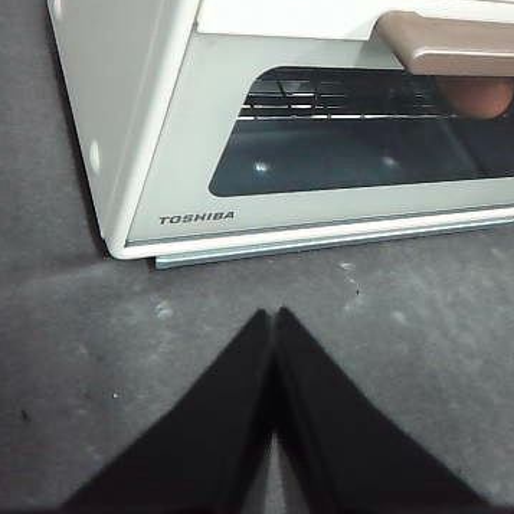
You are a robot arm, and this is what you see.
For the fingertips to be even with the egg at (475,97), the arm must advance 211 mm.
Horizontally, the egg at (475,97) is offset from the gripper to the right.
